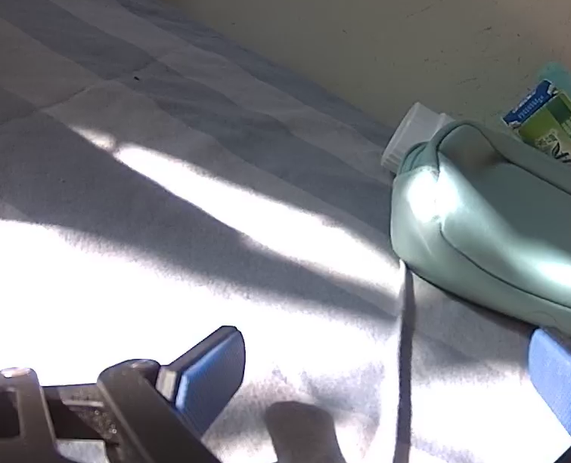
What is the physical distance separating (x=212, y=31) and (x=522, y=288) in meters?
0.368

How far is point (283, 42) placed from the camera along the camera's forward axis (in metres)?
0.465

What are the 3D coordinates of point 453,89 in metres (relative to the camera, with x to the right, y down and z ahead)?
(0.132, -0.114, 0.427)

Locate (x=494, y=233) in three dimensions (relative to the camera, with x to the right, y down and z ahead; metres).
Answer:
(0.079, 0.001, 0.204)

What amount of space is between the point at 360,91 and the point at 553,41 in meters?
0.164

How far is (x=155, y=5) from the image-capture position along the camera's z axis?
475mm

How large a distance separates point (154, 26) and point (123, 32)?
0.042 metres

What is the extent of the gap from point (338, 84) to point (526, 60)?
0.157 meters

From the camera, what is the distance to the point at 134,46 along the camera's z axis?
377 millimetres

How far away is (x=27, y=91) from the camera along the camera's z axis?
0.901 feet

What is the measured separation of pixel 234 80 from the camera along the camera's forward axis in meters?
0.392

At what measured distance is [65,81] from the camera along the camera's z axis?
0.299 meters

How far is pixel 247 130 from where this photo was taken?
0.331 metres

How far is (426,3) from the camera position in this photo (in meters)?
0.406

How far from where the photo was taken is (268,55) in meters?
0.473

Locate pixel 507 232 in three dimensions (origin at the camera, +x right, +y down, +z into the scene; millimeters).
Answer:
(84, 1, 204)
